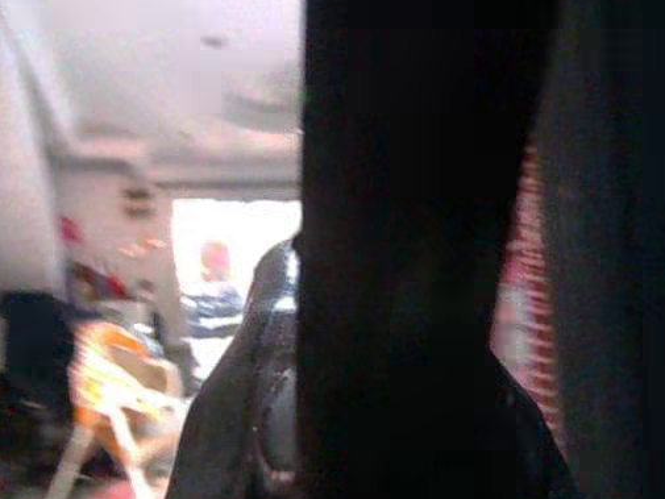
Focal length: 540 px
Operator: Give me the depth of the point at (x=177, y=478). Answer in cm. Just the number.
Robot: 6.1
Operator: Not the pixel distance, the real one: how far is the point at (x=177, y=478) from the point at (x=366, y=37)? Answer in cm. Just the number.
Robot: 5.6
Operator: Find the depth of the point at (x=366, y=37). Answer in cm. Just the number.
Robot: 6.5
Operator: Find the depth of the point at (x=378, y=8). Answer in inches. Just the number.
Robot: 2.5
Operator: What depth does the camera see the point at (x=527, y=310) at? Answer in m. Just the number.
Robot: 0.656
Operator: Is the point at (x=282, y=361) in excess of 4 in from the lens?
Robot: Nope
